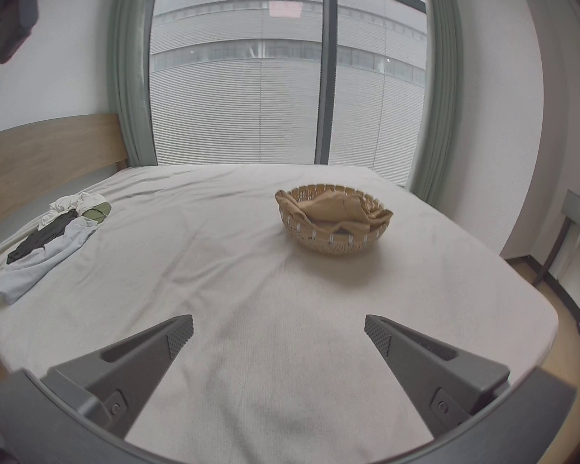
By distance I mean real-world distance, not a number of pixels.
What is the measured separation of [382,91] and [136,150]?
1.999 m

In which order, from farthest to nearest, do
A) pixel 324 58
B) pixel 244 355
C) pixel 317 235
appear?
pixel 324 58 → pixel 317 235 → pixel 244 355

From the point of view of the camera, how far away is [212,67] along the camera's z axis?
101.0 centimetres

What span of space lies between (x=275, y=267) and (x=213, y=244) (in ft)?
0.537

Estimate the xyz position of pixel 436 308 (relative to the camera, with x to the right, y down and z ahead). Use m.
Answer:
(0.270, 0.141, 0.278)

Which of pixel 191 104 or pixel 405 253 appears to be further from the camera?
pixel 191 104

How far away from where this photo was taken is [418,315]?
27.0 cm

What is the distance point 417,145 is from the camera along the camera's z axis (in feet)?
4.201

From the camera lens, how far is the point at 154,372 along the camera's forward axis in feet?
0.172

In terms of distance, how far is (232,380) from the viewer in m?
0.182

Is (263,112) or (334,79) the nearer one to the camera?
(334,79)

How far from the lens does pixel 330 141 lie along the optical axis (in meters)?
1.291

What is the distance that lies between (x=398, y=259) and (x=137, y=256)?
2.017 ft

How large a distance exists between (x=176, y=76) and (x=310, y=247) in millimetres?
1635

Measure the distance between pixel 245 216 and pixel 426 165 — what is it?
5.140ft

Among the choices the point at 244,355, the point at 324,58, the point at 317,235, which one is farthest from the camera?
the point at 324,58

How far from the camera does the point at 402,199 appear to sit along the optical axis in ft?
2.524

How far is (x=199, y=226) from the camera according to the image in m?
0.477

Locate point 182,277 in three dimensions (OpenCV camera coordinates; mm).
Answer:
(-206, 90, 318)

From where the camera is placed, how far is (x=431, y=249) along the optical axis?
44.2 cm

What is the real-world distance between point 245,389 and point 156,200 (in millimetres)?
717

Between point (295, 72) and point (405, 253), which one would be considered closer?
point (405, 253)

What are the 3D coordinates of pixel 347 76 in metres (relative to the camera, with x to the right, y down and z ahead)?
(0.441, -1.121, 1.074)
